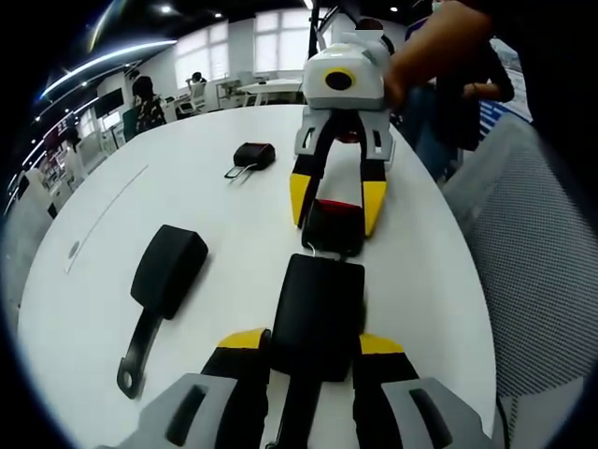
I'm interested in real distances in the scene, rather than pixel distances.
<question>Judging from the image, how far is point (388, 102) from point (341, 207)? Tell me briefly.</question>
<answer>approx 13.7 centimeters</answer>
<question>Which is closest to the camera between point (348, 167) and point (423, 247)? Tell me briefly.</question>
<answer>Closer: point (423, 247)</answer>
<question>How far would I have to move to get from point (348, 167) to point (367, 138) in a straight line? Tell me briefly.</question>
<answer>It's about 9.9 centimeters.</answer>
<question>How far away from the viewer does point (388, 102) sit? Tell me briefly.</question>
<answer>It's about 16.6 centimeters away.</answer>
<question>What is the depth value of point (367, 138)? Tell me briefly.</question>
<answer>Depth: 16.6 centimeters.</answer>
